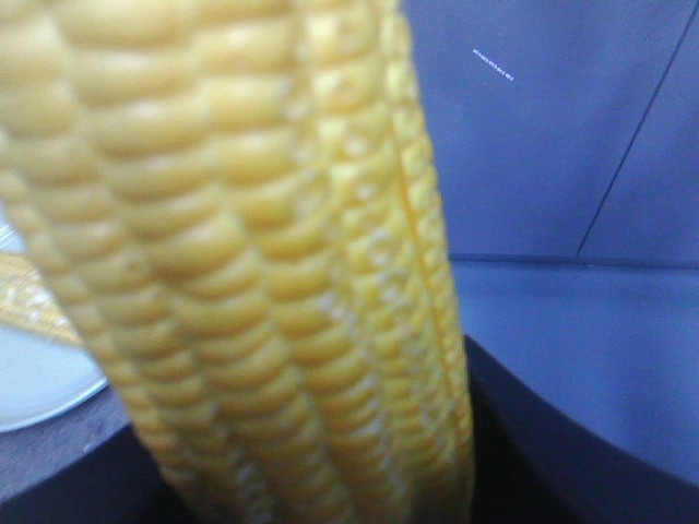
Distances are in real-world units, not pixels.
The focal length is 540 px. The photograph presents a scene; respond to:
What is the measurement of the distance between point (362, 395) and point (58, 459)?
32.9 cm

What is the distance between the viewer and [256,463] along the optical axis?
2.65 inches

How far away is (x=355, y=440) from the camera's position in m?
0.068

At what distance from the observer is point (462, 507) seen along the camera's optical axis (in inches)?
3.41

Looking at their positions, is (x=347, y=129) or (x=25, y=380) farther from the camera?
(x=25, y=380)

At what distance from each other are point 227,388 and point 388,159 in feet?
0.104

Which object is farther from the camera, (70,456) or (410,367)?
(70,456)

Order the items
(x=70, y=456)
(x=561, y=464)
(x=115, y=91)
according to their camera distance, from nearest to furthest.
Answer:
1. (x=115, y=91)
2. (x=561, y=464)
3. (x=70, y=456)

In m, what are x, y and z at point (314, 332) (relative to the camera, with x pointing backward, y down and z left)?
(-0.060, 0.010, 0.002)

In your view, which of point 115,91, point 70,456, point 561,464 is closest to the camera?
point 115,91

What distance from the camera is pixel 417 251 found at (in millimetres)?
69

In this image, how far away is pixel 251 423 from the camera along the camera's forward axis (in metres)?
0.063

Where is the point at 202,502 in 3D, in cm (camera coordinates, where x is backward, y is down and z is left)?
(-7.2, 3.5, 1.8)

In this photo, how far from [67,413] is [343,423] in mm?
339

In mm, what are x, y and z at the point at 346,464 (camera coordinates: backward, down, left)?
(-69, 29, -1)

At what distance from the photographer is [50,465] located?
32.3cm

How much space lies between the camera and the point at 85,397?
35.0 cm

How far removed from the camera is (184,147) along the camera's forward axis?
50mm

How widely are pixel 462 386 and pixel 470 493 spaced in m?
0.019

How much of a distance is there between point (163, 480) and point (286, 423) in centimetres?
2.0

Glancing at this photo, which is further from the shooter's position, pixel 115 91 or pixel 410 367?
pixel 410 367

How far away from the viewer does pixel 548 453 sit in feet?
0.238

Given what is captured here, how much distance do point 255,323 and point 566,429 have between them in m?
0.050
